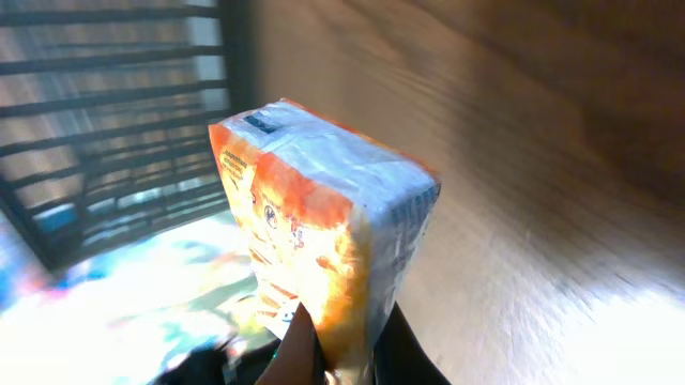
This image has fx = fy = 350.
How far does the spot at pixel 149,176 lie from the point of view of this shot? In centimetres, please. 40cm.
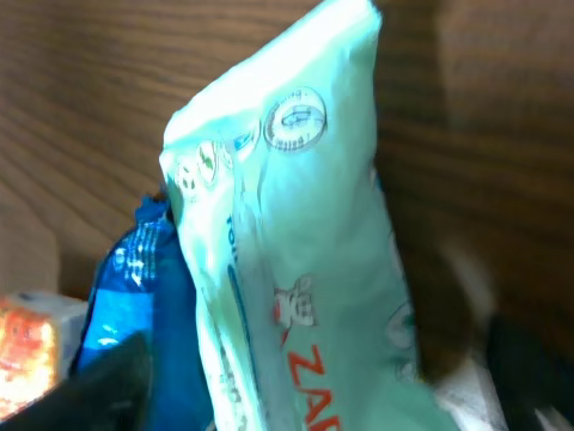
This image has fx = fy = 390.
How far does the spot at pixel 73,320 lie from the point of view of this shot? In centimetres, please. 17cm.
